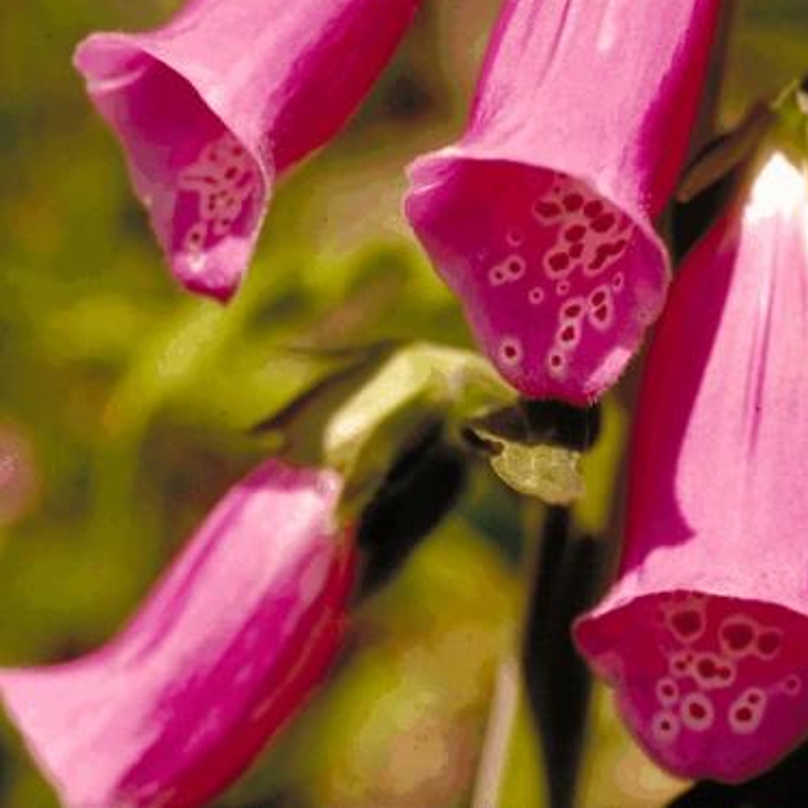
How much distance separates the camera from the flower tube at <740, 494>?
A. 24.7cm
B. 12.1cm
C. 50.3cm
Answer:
A
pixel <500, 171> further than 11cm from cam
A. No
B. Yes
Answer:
B
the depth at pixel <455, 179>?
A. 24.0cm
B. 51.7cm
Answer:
A
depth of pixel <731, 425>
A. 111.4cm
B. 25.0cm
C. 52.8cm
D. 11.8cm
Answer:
B
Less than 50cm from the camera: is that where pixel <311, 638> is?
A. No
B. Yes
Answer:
B
